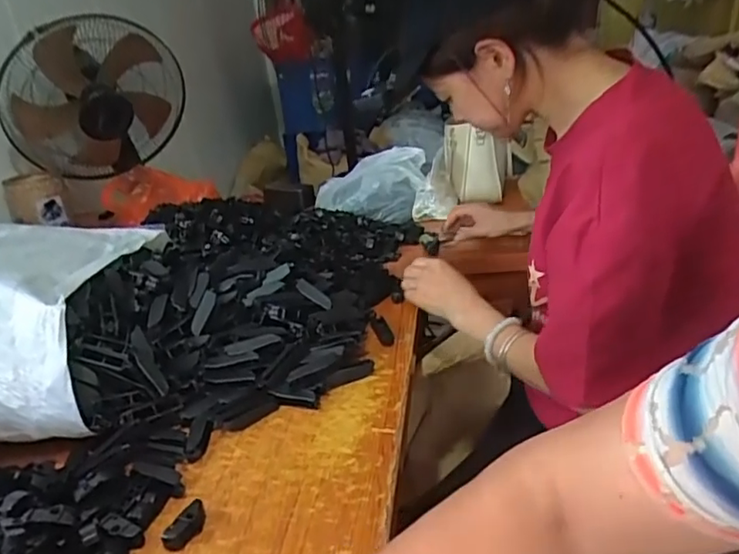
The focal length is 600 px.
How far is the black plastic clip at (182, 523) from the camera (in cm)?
53.7
